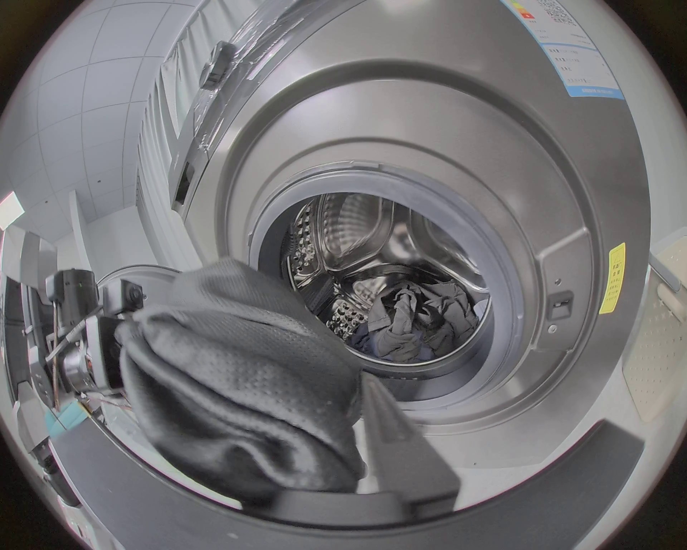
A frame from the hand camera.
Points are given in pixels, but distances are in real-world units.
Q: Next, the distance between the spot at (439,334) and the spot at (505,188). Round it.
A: 13 in
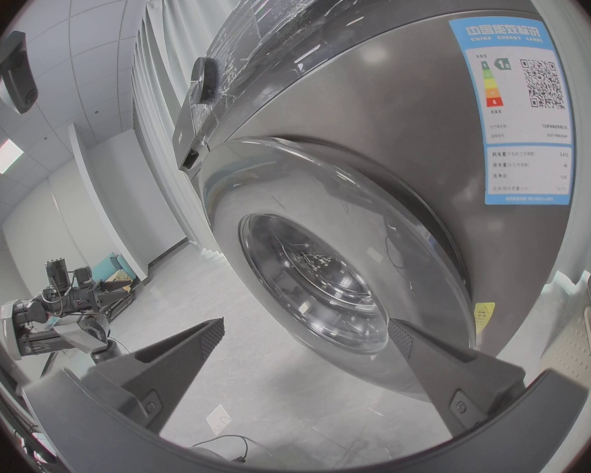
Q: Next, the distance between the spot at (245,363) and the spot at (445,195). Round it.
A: 36 in
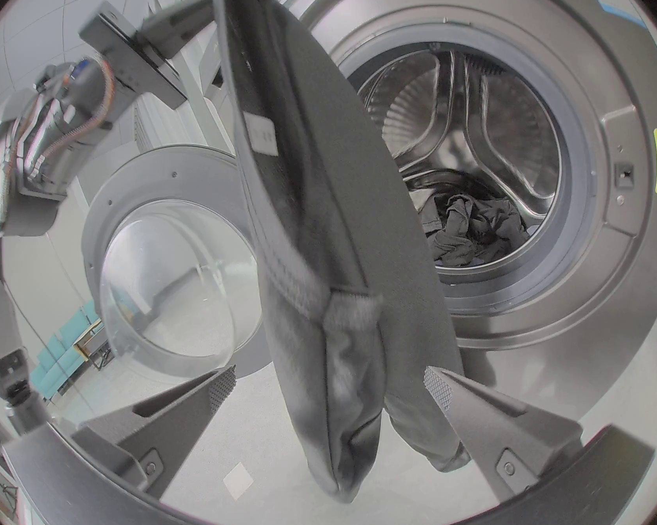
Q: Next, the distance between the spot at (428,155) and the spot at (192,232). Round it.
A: 19 in
